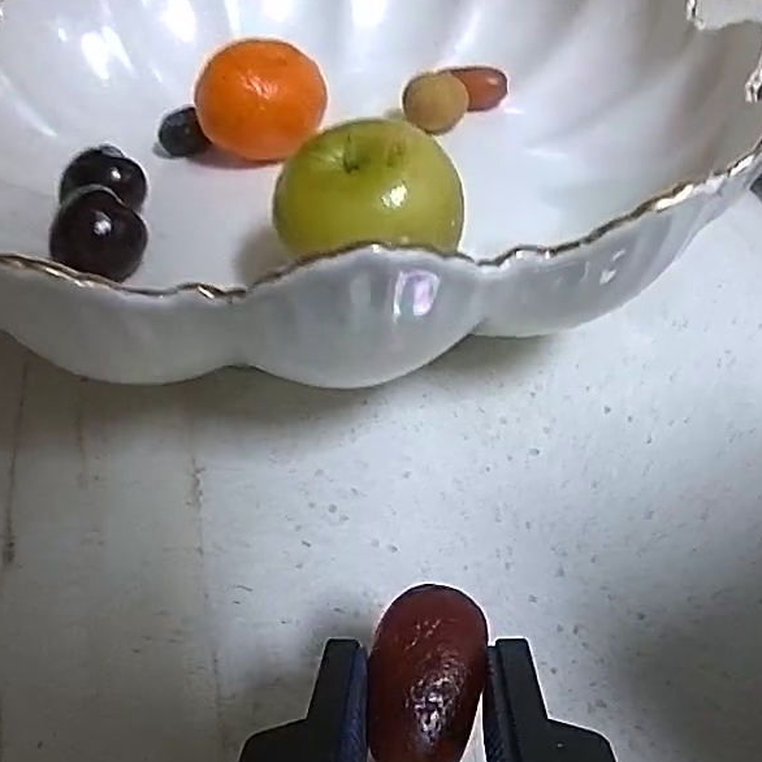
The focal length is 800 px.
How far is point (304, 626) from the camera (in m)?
0.16
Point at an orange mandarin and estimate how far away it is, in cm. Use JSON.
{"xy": [262, 99], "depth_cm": 23.6}
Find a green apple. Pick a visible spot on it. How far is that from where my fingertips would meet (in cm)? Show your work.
Where the fingertips would meet: pixel (422, 666), depth ≈ 13.1 cm
Green apple: pixel (369, 187), depth ≈ 17.9 cm
Ahead = object depth - fingertip depth = 17.9 - 13.1 = 4.8 cm
Right of the fingertips ≈ -1.2 cm
Down from the fingertips ≈ -9.8 cm
Straight-line distance = sqrt(ahead^2 + right^2 + down^2) = sqrt(4.8^2 + (-1.2)^2 + (-9.8)^2) = 11.0 cm
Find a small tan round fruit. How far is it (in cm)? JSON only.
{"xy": [434, 99], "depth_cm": 26.1}
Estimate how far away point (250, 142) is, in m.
0.24
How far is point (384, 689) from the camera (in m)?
0.12
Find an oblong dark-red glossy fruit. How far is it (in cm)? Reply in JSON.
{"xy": [424, 684], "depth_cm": 11.5}
